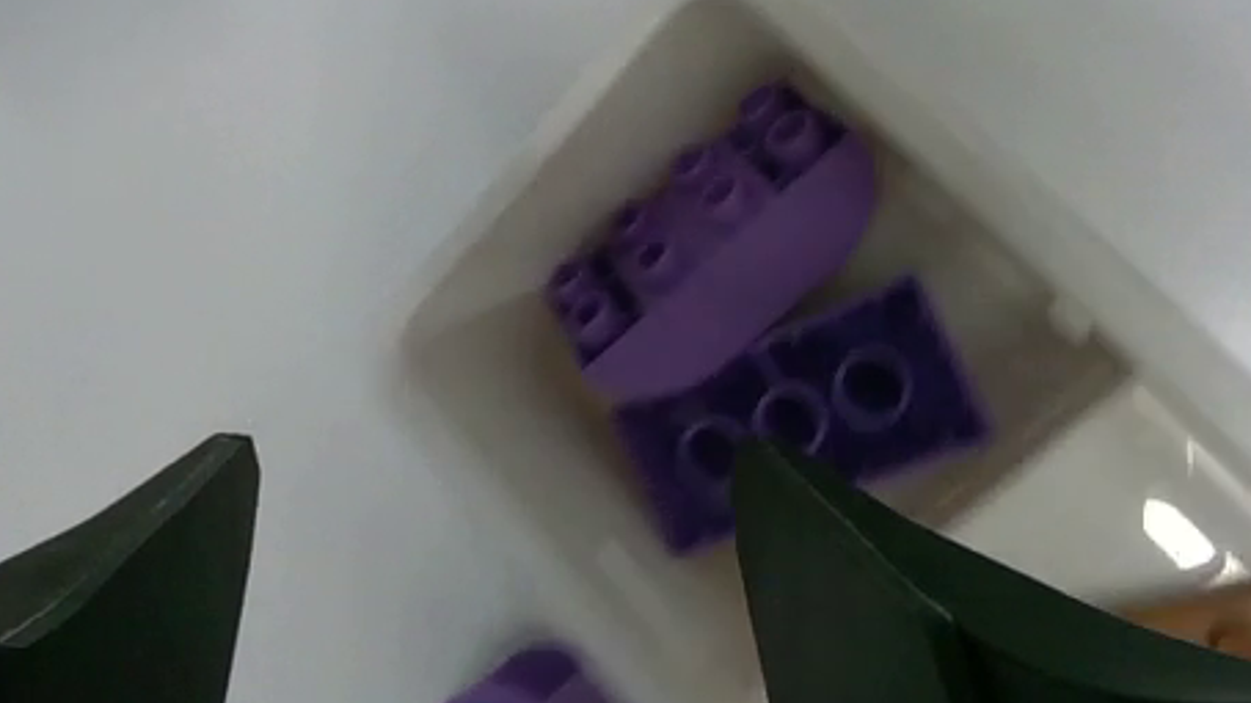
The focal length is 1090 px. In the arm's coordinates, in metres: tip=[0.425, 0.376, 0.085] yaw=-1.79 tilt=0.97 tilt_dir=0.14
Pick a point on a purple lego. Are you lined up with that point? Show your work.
Purple lego: pixel (759, 210)
Spot straight below the gripper: (654, 421)
Error right in the picture ≈ 0.023 m
Error up in the picture ≈ 0.038 m
Picture right, in the arm's axes = (cos(yaw), sin(yaw)) = (cos(-1.79), sin(-1.79)) = (-0.217, -0.976)
Picture up, in the arm's axes = (-sin(yaw), cos(yaw)) = (0.976, -0.217)
Move = error right · picture right + error up · picture up = 0.023 · (-0.217, -0.976) + 0.038 · (0.976, -0.217) = (0.032, -0.031) m
Goal = tip + move = (0.425, 0.376) + (0.032, -0.031) = (0.457, 0.345) m
Distance to move = √(0.032² + (-0.031)²) = 0.045 m
Lined up (within 0.02 m)? 0.045 ≥ 0.02, so no
